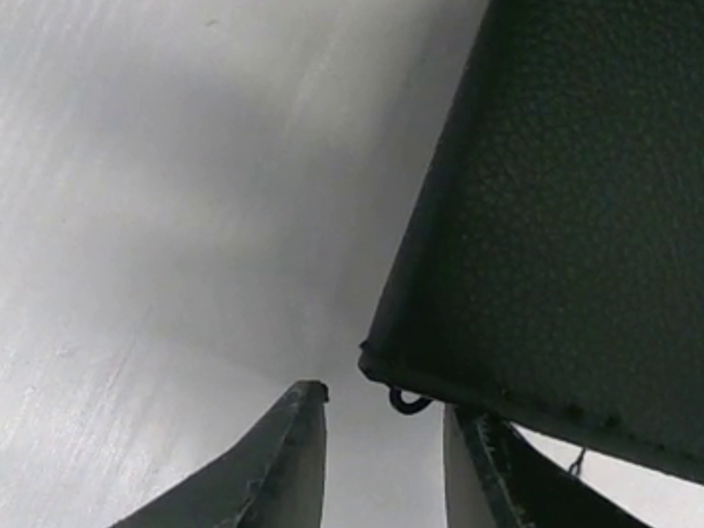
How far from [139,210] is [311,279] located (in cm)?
3.3

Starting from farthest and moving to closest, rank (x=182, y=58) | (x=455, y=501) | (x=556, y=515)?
1. (x=182, y=58)
2. (x=455, y=501)
3. (x=556, y=515)

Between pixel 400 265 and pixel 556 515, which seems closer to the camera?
pixel 556 515

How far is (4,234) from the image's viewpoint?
0.153m

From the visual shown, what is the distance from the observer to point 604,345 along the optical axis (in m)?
0.138

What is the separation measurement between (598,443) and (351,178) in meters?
0.063

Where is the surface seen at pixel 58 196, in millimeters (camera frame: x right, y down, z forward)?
(-52, -12, 153)

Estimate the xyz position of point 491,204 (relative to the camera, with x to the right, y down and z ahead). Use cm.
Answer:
(2.2, -0.9, 13.3)

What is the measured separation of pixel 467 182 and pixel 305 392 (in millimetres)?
42

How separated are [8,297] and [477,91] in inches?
3.54

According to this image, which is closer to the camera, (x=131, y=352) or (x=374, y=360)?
(x=374, y=360)

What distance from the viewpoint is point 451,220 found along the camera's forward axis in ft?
0.436

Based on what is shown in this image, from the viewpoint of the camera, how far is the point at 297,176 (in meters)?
0.154

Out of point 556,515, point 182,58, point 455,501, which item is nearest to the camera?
point 556,515

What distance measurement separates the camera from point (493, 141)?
0.133m

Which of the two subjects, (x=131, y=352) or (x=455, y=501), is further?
(x=131, y=352)

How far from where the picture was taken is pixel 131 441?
0.158m

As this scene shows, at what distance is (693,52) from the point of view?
0.438 ft

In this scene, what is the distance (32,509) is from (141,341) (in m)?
0.038

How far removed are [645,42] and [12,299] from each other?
0.383 feet

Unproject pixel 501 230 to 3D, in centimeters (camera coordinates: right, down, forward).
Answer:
(2.3, -0.5, 13.4)

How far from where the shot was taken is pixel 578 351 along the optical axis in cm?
13.7

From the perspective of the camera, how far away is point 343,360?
0.158 meters
